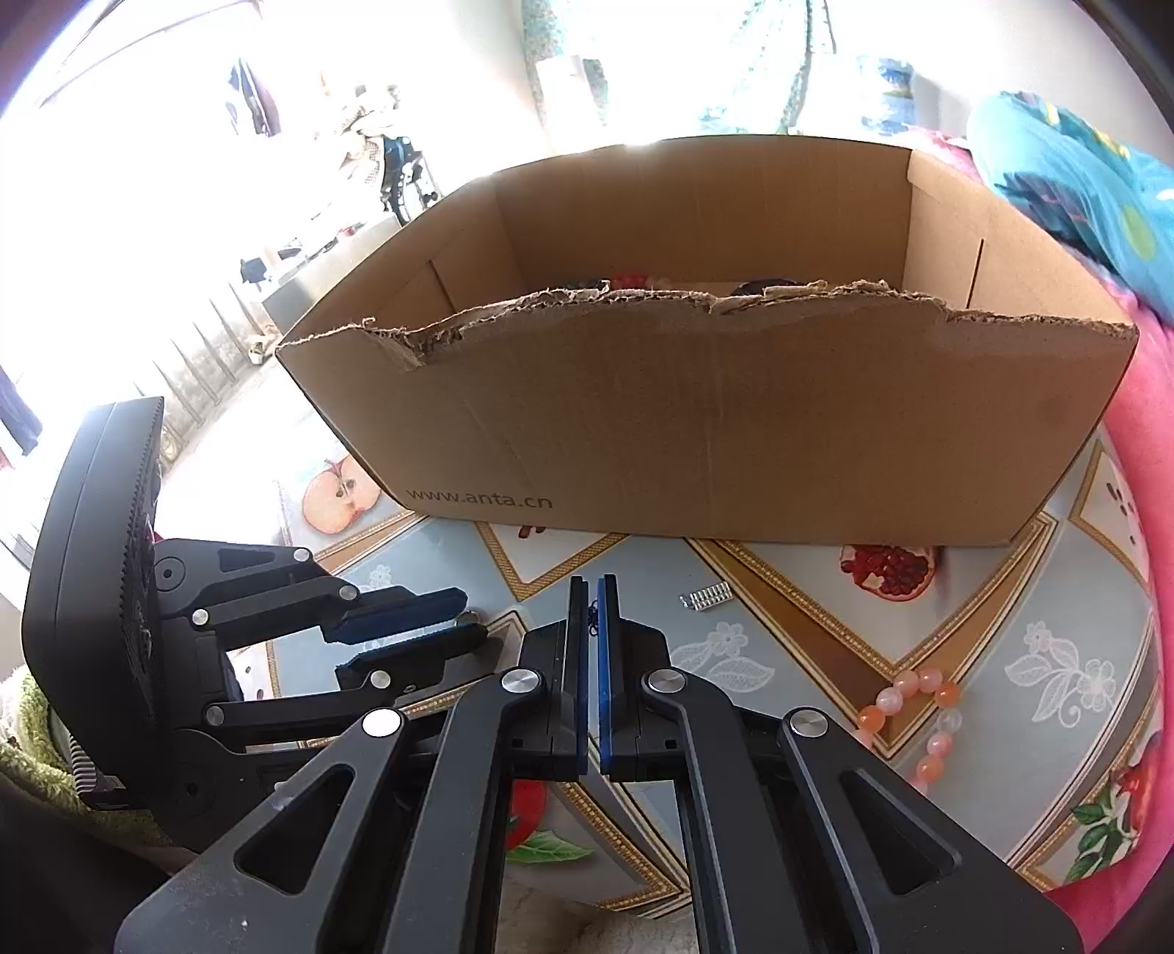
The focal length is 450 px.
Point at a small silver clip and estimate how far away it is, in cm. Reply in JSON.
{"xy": [715, 594], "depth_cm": 14.7}
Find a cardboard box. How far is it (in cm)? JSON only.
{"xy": [853, 409], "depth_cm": 9.6}
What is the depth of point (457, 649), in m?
0.143
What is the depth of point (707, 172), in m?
0.210
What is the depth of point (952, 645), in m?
0.112
